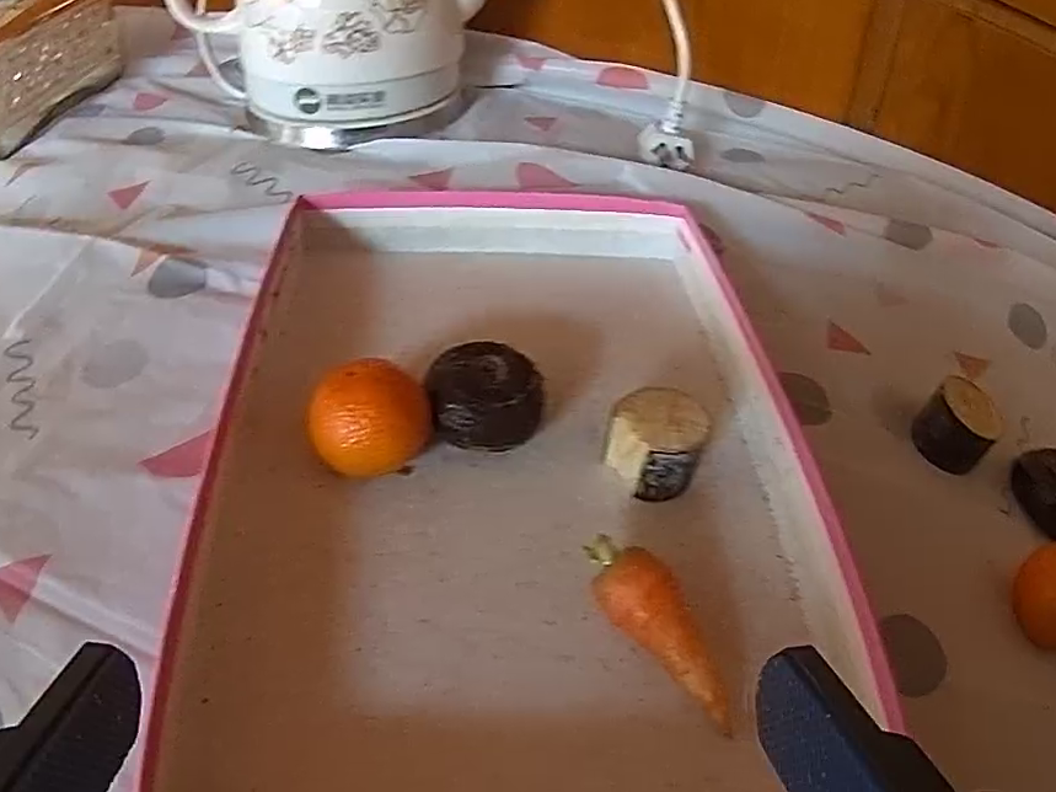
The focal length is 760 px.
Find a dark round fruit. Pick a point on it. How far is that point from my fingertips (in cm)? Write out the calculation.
Where the fingertips would meet: at (445, 625), depth: about 13.1 cm
Dark round fruit: at (487, 395), depth: about 24.8 cm
Forward = object depth - fingertip depth = 24.8 - 13.1 = 11.7 cm
Right of the fingertips: about 1.4 cm
Down from the fingertips: about -4.5 cm
Straight-line distance = sqrt(forward^2 + right^2 + down^2) = sqrt(11.7^2 + 1.4^2 + (-4.5)^2) = 12.6 cm
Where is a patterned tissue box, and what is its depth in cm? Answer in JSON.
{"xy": [7, 79], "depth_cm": 44.1}
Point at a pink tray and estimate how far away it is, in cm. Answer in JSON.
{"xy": [226, 458], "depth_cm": 23.1}
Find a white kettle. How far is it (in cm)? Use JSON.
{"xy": [352, 4], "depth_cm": 38.3}
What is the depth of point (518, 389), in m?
0.251
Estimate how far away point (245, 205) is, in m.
0.382
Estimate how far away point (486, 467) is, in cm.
25.5
